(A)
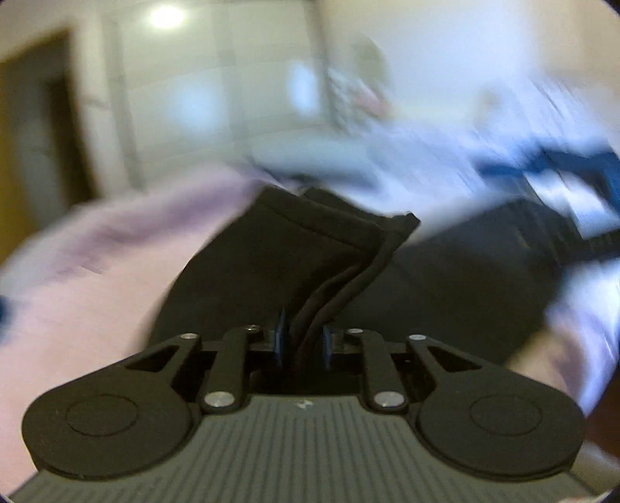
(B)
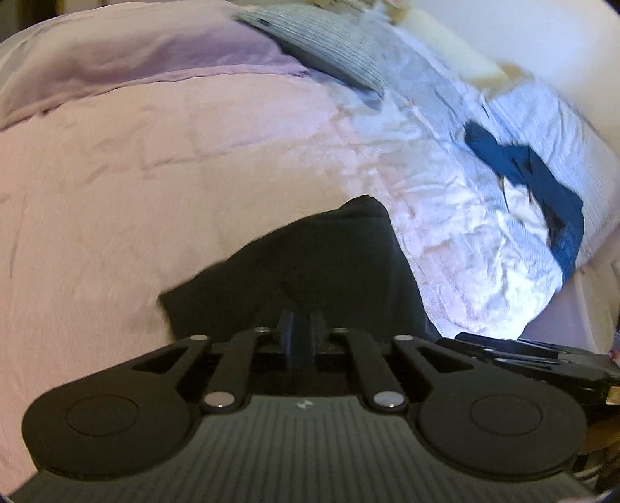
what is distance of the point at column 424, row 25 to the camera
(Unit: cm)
103.2cm.
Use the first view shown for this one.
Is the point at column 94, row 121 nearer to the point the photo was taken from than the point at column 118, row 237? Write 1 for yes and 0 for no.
0
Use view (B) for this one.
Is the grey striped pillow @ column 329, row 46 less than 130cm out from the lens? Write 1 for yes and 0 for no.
1
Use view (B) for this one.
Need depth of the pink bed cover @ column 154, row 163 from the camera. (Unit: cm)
37.5cm, roughly.
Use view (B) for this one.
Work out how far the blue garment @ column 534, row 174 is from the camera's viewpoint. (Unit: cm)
Approximately 70.0cm.
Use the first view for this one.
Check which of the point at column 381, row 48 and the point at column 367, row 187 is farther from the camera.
The point at column 381, row 48 is the more distant one.
